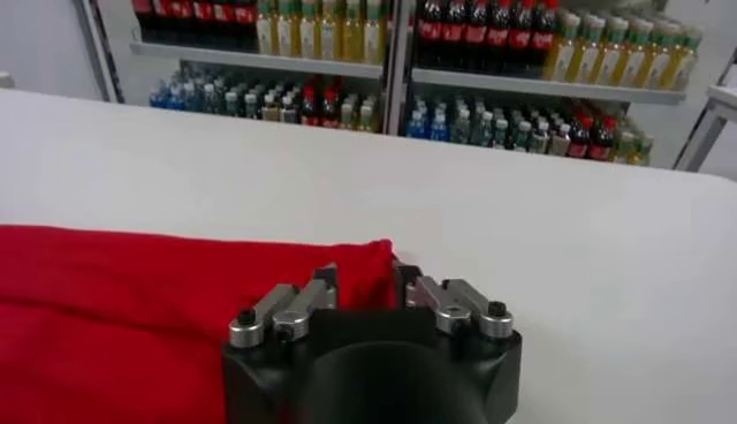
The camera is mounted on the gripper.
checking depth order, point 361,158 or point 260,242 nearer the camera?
point 260,242
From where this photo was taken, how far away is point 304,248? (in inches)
13.1 in
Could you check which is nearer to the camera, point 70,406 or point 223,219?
point 70,406
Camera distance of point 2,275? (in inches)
11.2 in
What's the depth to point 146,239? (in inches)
13.1 in
